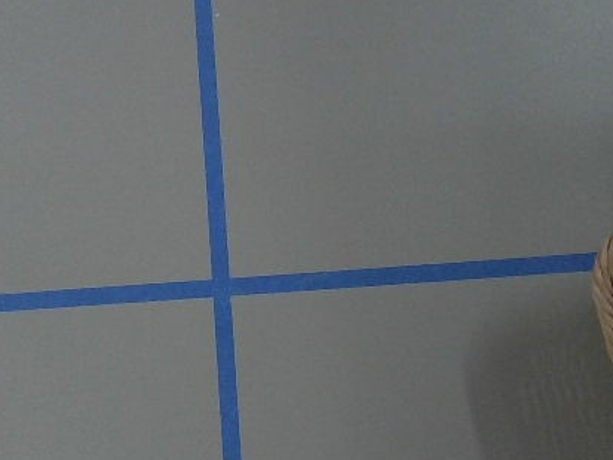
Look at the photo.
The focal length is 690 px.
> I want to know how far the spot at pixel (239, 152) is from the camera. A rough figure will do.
Approx. 399 mm.
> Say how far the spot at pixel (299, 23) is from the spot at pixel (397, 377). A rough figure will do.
Approx. 212 mm.
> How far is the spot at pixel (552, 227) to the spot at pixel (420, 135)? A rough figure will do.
Approx. 89 mm.
